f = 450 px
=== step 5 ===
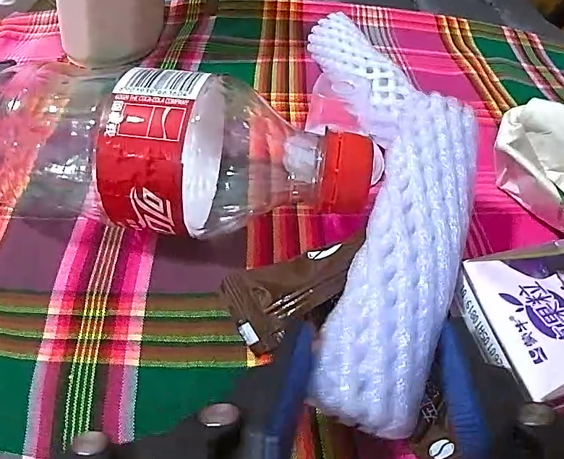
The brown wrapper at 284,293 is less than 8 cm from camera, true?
Nope
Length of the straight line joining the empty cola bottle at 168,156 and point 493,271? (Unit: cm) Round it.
Roughly 10 cm
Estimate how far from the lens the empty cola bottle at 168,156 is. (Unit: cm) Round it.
Roughly 13 cm
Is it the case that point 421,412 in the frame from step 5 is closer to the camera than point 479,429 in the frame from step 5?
Nope
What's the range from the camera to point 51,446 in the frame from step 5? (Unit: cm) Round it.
Roughly 11 cm
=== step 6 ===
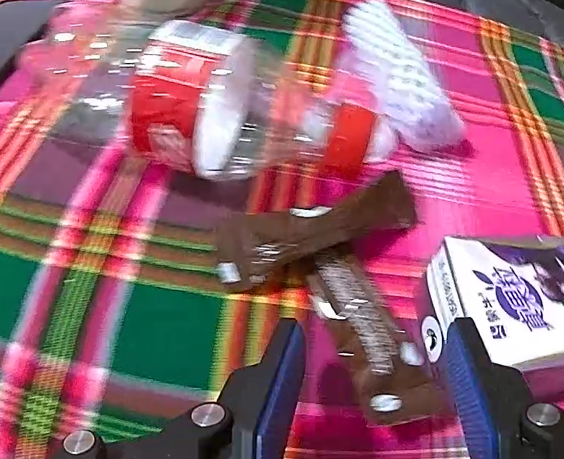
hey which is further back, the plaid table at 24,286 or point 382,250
Point 382,250
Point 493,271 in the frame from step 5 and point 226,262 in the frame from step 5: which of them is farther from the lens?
Point 226,262 in the frame from step 5
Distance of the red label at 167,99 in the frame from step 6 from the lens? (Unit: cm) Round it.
Roughly 15 cm
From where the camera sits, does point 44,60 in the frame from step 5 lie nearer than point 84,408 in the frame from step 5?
Nope
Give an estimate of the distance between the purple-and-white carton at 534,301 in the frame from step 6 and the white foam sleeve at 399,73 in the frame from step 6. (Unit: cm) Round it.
Roughly 14 cm
